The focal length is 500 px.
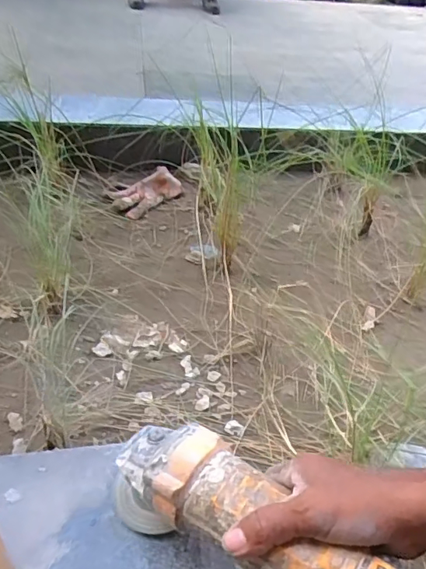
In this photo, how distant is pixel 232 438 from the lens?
0.65 metres

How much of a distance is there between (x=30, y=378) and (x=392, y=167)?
837 mm

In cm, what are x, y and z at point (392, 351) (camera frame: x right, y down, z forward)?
(28.2, 10.6, 78.5)

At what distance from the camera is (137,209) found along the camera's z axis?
1035 millimetres

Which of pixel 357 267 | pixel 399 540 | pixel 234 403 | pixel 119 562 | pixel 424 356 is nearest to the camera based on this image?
pixel 399 540

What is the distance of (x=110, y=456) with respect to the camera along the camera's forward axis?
19.48 inches

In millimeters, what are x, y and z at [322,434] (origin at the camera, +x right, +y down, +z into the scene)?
(146, 198, 658)

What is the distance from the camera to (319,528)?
1.027 feet

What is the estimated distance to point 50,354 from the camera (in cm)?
73.6

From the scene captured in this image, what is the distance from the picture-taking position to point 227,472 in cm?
37.6

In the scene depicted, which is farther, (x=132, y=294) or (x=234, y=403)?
(x=132, y=294)

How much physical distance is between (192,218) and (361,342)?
0.44m

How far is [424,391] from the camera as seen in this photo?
2.364 ft

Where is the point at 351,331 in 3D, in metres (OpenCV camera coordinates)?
(0.221, 0.075, 0.796)

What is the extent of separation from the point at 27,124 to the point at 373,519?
95.5cm

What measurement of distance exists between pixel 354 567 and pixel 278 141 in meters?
0.94

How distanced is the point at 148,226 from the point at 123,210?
68 mm

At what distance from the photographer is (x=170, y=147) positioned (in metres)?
1.11

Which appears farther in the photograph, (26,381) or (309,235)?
(309,235)

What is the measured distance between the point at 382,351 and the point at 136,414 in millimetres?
392

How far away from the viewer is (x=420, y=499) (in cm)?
30.2

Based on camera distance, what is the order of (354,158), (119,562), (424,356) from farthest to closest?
(354,158) > (424,356) > (119,562)

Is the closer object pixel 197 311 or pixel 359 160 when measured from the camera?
pixel 197 311
